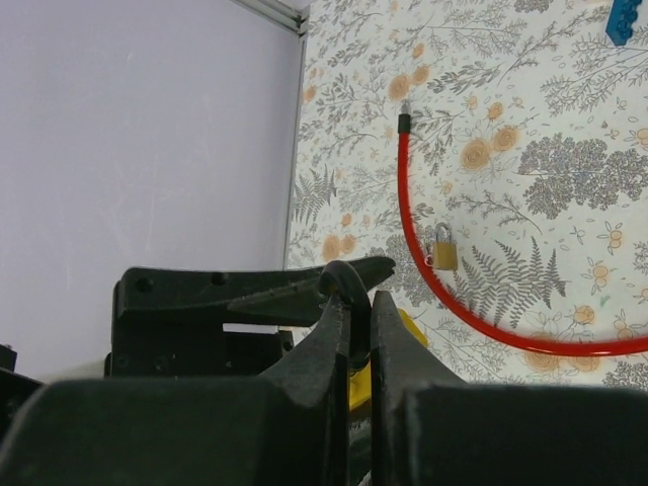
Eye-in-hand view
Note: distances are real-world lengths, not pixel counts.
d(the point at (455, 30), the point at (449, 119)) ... 12 centimeters
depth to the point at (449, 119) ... 55 centimeters
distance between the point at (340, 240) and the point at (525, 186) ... 31 centimeters
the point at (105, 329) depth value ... 70 centimeters
